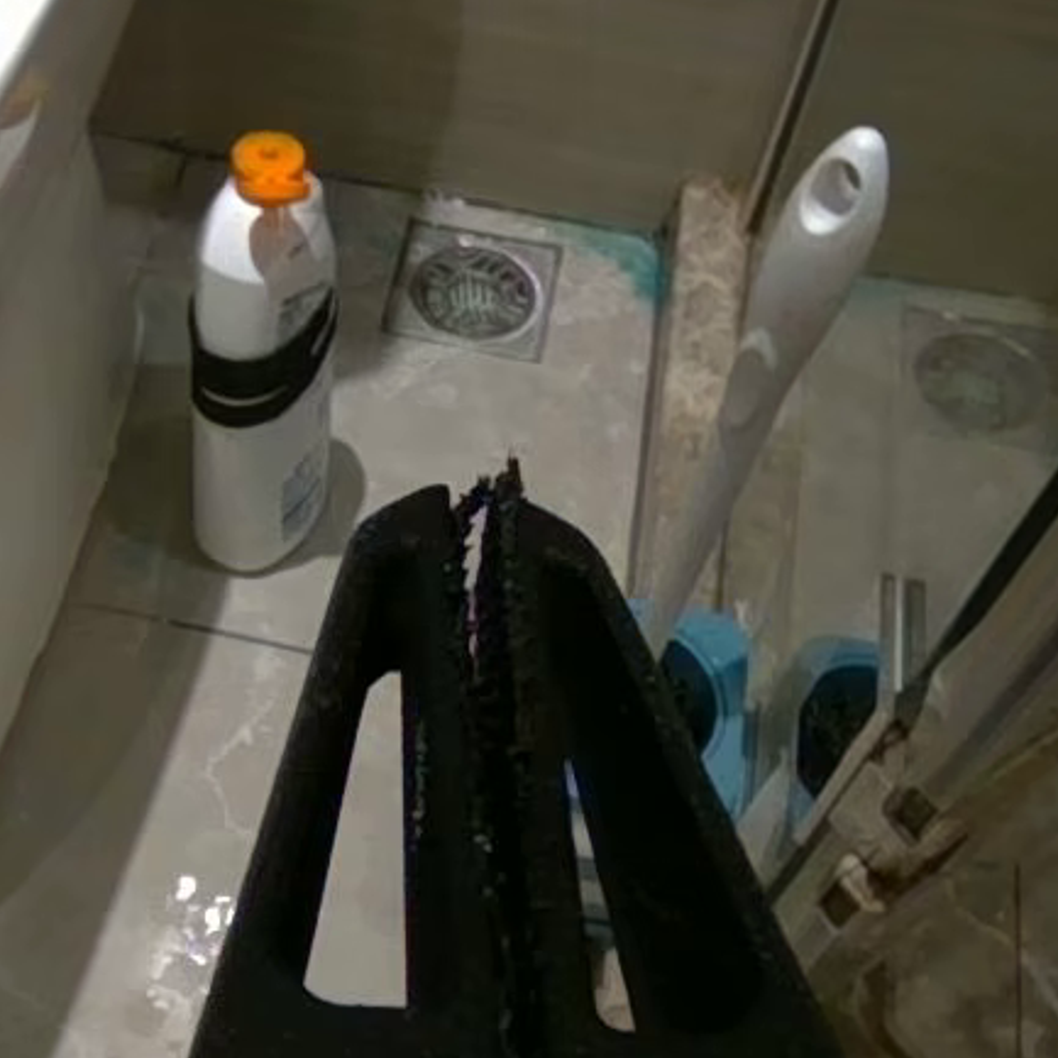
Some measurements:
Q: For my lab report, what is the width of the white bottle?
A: Approximately 68mm.
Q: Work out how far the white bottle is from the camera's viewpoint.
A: Approximately 676mm.
